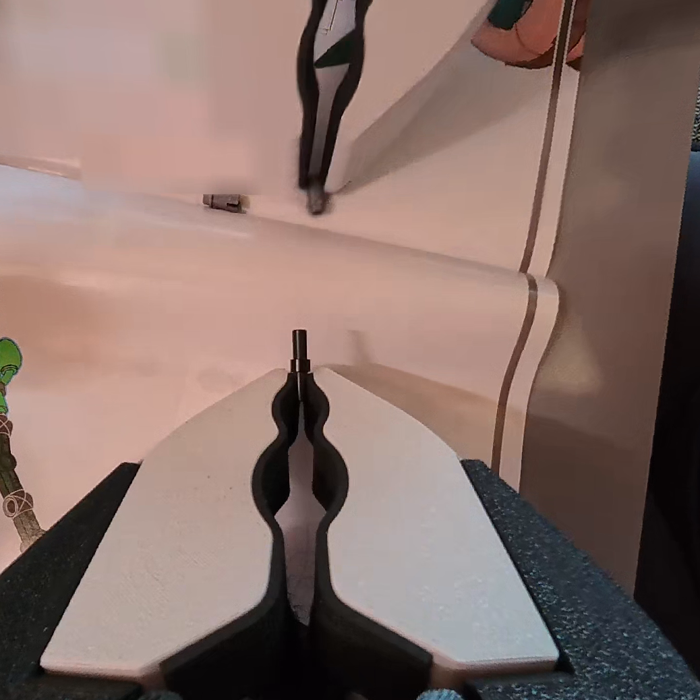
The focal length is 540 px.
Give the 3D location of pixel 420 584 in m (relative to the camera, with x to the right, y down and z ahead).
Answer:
(0.009, 0.032, 0.071)

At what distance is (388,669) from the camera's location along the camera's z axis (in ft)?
0.211

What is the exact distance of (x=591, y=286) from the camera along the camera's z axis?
0.163 m

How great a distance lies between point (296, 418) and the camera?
0.122 m

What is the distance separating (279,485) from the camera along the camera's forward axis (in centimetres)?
10.1

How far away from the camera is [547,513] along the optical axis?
14.5cm

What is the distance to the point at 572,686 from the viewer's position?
0.060 m

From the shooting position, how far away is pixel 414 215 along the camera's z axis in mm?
164

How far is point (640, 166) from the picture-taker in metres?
0.174

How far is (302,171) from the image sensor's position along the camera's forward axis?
149mm
